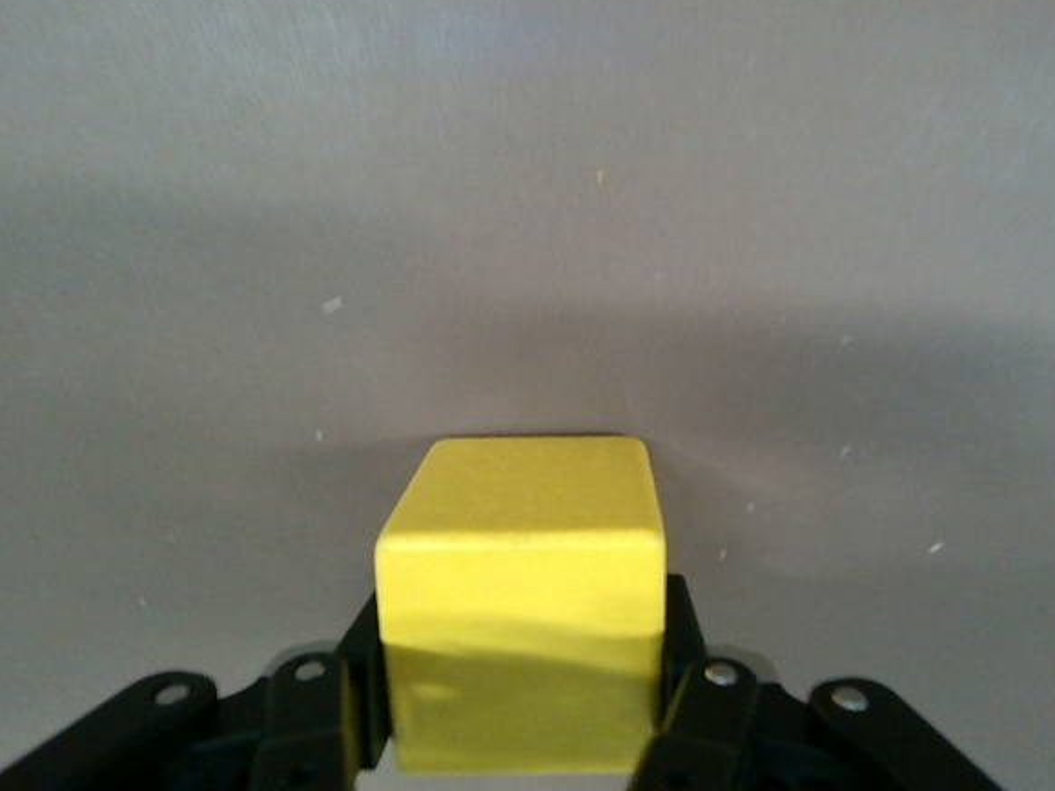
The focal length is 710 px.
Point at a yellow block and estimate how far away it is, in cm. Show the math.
Location: (522, 545)
Edges: (379, 605), (664, 605)
Size in the image = 664 - 379 = 285 px
True size ≈ 5.1 cm
Distance = focal length * true size / size in the image = 710 * 5.1 / 285 = 12.7 cm
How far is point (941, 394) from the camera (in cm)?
16.6
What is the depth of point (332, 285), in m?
0.161
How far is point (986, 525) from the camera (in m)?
0.174
